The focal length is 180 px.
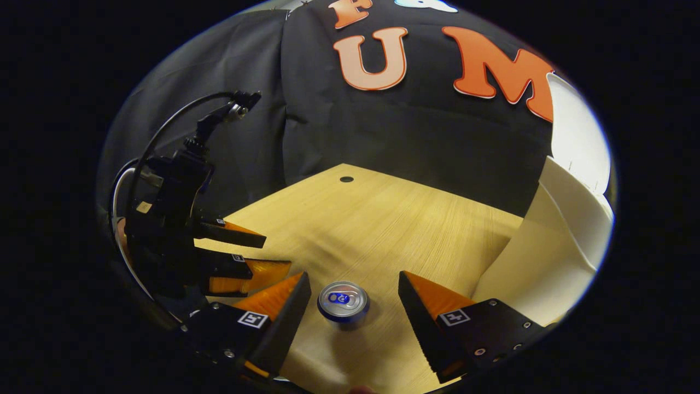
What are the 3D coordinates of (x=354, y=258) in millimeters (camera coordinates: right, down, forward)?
(6, 118, 306)

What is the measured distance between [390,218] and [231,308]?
0.38 metres

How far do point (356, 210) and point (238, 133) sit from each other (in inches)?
24.01

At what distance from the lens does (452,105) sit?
0.33 meters

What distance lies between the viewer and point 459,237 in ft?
1.08

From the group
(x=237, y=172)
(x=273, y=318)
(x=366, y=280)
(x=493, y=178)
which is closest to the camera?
(x=273, y=318)

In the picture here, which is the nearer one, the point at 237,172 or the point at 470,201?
the point at 470,201

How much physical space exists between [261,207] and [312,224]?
0.18m

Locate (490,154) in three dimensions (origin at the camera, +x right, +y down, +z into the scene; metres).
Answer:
(0.368, -0.140, 0.337)

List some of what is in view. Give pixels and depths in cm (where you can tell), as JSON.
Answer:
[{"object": "blue pop can", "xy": [344, 301], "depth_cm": 16.7}, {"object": "bin", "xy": [552, 246]}, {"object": "wooden desk", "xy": [394, 219], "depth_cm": 40.0}]

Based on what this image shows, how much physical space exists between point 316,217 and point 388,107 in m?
0.42

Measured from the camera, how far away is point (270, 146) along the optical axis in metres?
0.59

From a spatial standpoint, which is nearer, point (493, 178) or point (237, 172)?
point (493, 178)

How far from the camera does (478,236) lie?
0.32m

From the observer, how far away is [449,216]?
0.40m

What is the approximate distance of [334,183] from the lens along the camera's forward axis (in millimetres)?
563

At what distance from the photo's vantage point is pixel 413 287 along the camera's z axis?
0.11 m

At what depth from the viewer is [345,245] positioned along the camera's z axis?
333mm
